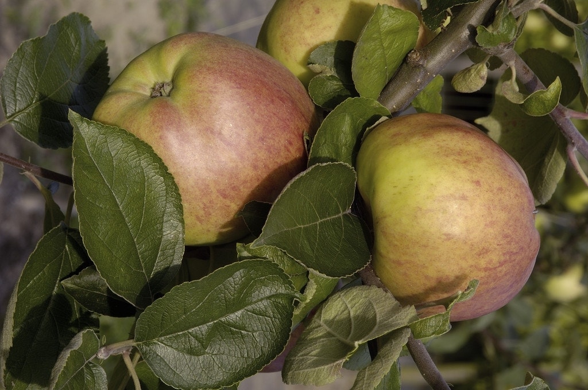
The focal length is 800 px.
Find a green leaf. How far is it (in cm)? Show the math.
Location: (127, 211)
Edge pixels: (97, 123), (151, 300)
Size in pixels = sqrt((151 - 97)^2 + (300 - 123)^2) = 185 px
True size ≈ 6.5 cm
Depth = focal length * true size / size in pixels = 800 * 6.5 / 185 = 28.1 cm
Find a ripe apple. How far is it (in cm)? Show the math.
Location: (215, 125)
Edge pixels: (149, 50), (274, 198)
Size in pixels = sqrt((274 - 149)^2 + (198 - 50)^2) = 194 px
True size ≈ 7.3 cm
Depth = focal length * true size / size in pixels = 800 * 7.3 / 194 = 30.1 cm
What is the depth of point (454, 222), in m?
0.284
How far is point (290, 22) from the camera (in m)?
0.342
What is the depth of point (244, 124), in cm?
29.6
